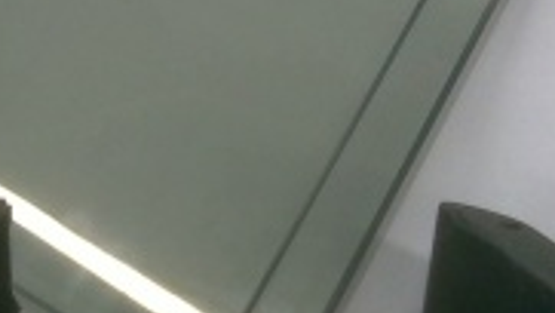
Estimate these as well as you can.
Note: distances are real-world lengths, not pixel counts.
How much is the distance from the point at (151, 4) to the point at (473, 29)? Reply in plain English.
Roughly 6.9 cm in a straight line.
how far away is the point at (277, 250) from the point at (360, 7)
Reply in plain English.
About 5.3 cm, straight-line.
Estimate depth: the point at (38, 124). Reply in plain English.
It's roughly 15.1 cm from the lens.
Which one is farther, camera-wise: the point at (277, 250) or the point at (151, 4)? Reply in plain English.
It's the point at (151, 4).
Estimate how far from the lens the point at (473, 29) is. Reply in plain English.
Looks like 13.9 cm.
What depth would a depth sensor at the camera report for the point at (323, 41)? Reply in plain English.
14.4 cm, roughly.
